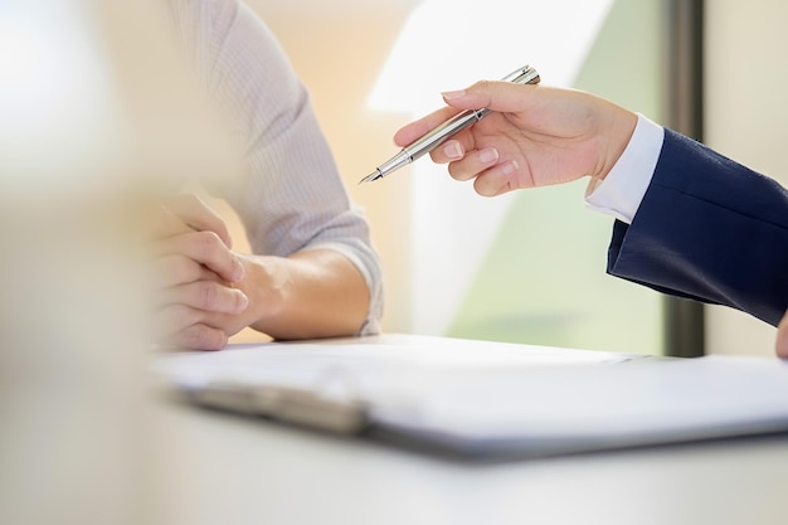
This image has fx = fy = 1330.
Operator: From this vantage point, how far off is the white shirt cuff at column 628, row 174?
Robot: 85.3 centimetres.
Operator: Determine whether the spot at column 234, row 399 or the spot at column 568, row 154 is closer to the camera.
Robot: The spot at column 234, row 399.
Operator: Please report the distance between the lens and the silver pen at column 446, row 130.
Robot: Maybe 87.9 centimetres.
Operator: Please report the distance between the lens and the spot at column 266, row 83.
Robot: Maybe 106.3 centimetres.
